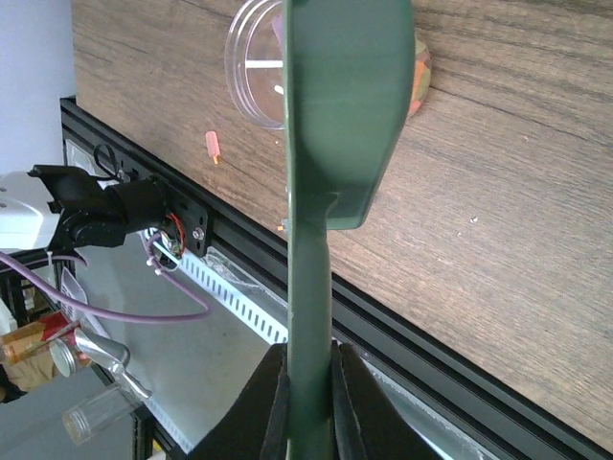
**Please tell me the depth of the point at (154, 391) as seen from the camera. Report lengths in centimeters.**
68.1

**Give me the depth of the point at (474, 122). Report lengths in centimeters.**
24.6

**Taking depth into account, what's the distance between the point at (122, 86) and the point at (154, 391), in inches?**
20.6

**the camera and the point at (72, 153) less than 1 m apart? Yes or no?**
Yes

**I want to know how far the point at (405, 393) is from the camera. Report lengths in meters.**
0.334

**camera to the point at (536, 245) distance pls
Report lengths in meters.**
0.242

